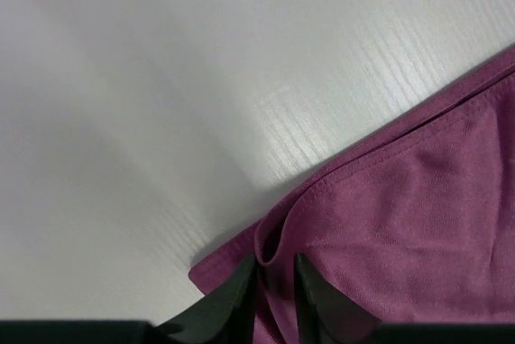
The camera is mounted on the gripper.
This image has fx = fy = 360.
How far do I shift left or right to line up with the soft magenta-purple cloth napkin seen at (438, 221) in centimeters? Right: 8.7 centimetres.
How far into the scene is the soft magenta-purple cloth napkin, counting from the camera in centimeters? Around 18.7 centimetres.
